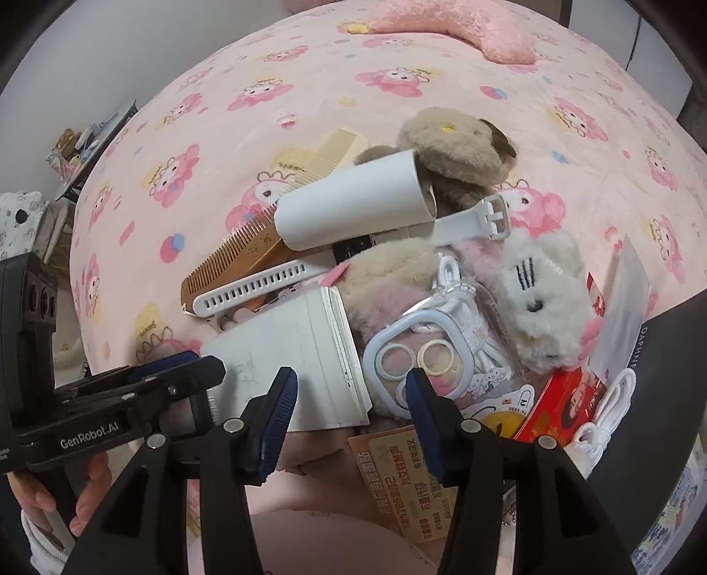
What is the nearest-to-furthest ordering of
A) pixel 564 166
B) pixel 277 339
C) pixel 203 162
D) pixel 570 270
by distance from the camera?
pixel 570 270 < pixel 277 339 < pixel 564 166 < pixel 203 162

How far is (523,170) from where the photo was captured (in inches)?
7.21

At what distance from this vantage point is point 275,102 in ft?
0.80

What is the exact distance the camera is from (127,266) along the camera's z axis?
0.21 meters

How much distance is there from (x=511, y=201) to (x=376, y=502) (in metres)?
0.24

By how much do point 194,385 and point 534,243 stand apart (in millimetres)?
179

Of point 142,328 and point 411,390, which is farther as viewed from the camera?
point 142,328

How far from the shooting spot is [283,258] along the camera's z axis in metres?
0.18

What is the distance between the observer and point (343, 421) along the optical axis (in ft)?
0.40

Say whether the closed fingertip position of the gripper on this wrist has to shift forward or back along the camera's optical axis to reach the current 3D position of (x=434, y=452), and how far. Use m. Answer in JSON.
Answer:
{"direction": "back", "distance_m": 0.058}

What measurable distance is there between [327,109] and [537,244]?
0.24 metres

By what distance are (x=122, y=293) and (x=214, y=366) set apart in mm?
175

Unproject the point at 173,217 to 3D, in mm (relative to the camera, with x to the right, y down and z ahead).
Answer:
(-171, -83, 216)

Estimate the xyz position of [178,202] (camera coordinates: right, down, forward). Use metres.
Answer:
(-0.170, -0.100, 0.220)

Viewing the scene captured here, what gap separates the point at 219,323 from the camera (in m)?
0.18

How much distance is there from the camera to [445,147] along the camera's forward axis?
0.12 metres

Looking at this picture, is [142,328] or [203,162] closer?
[142,328]

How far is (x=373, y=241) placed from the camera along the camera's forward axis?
16.2 cm

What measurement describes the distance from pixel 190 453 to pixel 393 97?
31.1 centimetres

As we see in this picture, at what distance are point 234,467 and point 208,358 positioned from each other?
0.10 m

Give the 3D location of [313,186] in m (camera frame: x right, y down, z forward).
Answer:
(-0.022, -0.070, 0.154)

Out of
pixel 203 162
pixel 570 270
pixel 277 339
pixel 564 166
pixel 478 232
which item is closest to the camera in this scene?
pixel 570 270

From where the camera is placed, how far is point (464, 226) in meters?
0.12

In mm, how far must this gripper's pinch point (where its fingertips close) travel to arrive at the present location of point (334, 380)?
10

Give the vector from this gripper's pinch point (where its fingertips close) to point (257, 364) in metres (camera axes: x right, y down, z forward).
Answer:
(-0.053, -0.002, 0.017)

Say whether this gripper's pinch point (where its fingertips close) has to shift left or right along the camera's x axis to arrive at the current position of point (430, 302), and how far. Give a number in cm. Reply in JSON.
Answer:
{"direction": "right", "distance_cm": 3.6}
